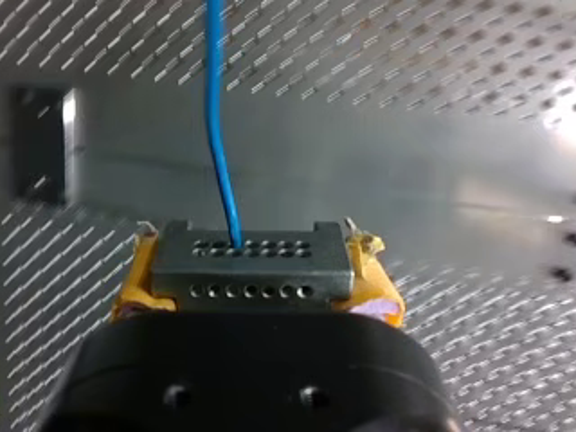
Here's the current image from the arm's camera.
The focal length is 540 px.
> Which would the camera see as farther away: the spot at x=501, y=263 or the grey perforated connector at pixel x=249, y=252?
spot at x=501, y=263
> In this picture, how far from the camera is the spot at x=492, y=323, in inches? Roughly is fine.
18
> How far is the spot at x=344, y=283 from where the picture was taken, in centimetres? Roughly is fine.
12
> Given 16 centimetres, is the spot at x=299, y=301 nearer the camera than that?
yes
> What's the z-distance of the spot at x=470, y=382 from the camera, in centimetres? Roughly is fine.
48
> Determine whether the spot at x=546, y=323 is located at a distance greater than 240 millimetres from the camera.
yes
